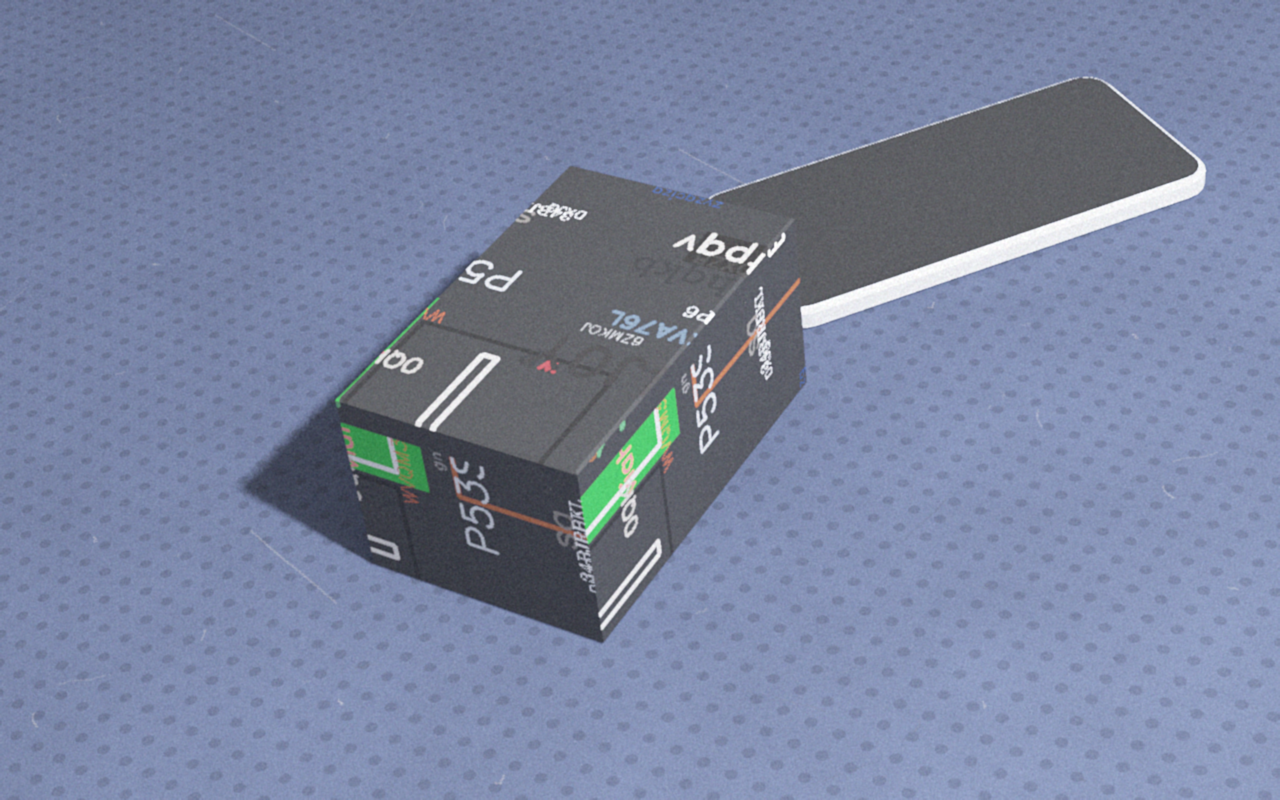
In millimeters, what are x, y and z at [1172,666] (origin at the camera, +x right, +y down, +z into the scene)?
(136, 68, 578)

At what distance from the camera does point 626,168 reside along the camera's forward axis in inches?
30.81

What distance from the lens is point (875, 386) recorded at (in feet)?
2.221

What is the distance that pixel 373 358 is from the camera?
0.713 m

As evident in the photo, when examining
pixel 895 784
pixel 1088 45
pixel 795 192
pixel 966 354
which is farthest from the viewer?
pixel 1088 45

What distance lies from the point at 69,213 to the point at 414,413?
259 millimetres

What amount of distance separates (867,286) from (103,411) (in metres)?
0.241

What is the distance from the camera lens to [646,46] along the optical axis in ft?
2.773

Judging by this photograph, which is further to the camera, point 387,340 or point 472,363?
point 387,340

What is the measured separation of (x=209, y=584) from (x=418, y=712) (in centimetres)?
8.4

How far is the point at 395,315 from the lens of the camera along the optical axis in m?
0.730

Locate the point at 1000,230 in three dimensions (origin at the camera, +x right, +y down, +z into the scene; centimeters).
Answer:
(11.4, -5.4, 71.8)

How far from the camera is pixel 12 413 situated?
2.330 ft

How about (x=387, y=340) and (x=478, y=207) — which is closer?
(x=387, y=340)

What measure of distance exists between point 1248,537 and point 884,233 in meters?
0.167

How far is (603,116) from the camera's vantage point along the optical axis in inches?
31.90

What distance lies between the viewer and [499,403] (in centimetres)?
59.1

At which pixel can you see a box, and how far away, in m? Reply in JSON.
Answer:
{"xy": [578, 398], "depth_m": 0.589}
